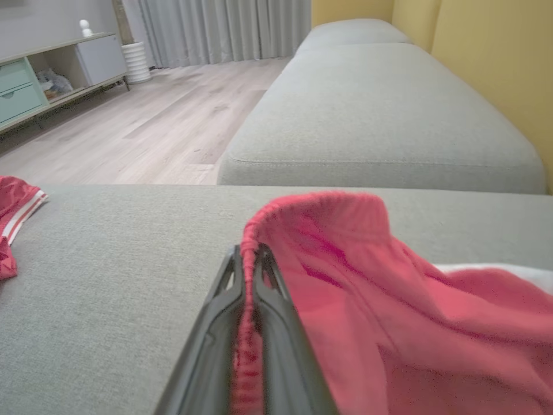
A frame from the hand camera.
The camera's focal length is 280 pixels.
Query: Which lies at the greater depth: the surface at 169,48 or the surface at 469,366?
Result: The surface at 169,48
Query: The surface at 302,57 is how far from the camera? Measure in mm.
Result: 1180 mm
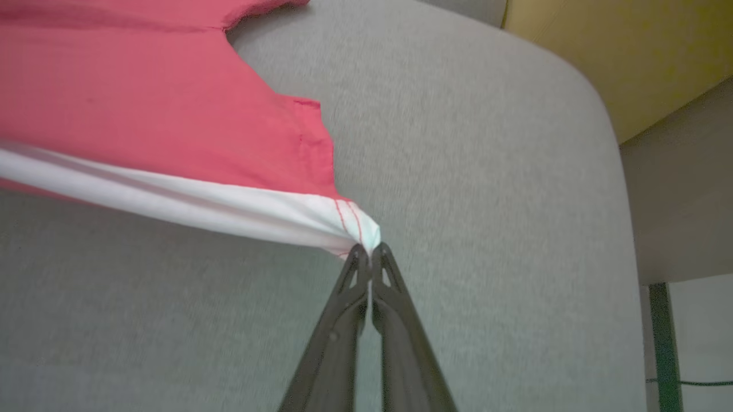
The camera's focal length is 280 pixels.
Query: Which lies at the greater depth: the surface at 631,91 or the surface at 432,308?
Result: The surface at 631,91
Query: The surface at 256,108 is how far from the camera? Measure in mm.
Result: 207 mm
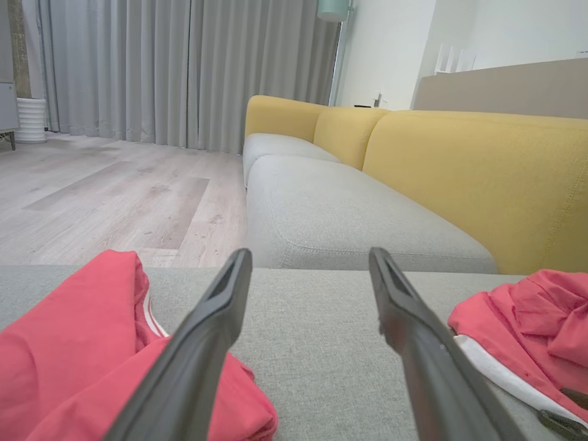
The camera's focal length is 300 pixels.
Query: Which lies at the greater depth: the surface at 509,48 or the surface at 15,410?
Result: The surface at 509,48
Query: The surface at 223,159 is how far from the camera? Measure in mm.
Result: 3034 mm
